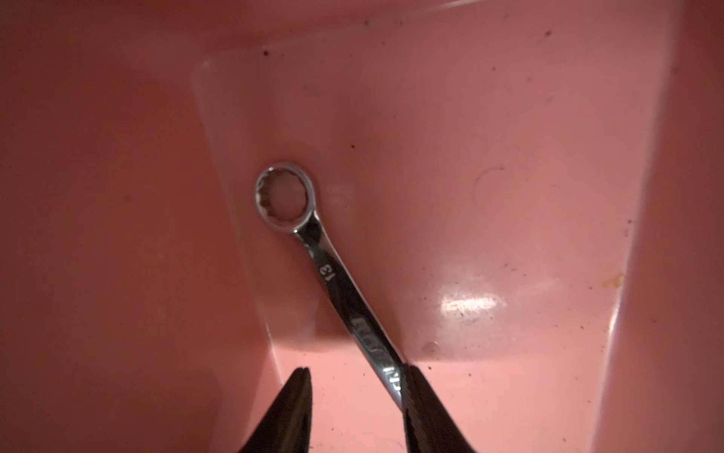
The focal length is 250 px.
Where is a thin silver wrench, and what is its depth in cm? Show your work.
Location: (305, 227)
Opposite edges: (265, 169), (400, 356)
Size in pixels = √((400 − 265)² + (356 − 169)²) = 231 px
Physical size ≈ 8.2 cm
Distance from the camera = focal length × physical size ÷ size in pixels = 250 × 8.2 ÷ 231 = 8.9 cm
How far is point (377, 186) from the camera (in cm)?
8.2
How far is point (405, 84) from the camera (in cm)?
7.3
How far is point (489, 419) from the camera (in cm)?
10.9
